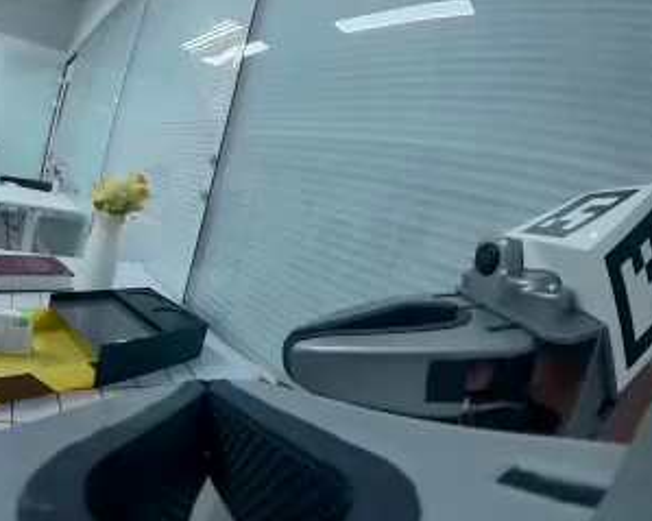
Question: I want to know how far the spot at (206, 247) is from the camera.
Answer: From the look of it, the spot at (206, 247) is 34.9 inches from the camera.

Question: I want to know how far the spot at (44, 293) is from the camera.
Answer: From the look of it, the spot at (44, 293) is 23.0 inches from the camera.

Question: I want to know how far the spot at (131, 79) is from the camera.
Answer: From the look of it, the spot at (131, 79) is 53.5 inches from the camera.

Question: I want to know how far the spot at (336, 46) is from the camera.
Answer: From the look of it, the spot at (336, 46) is 26.8 inches from the camera.

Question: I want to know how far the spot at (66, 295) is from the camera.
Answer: From the look of it, the spot at (66, 295) is 19.4 inches from the camera.

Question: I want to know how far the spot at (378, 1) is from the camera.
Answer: From the look of it, the spot at (378, 1) is 24.5 inches from the camera.

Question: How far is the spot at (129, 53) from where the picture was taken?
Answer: The spot at (129, 53) has a depth from the camera of 55.1 inches.

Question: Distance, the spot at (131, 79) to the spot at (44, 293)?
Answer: Between the spot at (131, 79) and the spot at (44, 293), the distance is 53.4 inches.

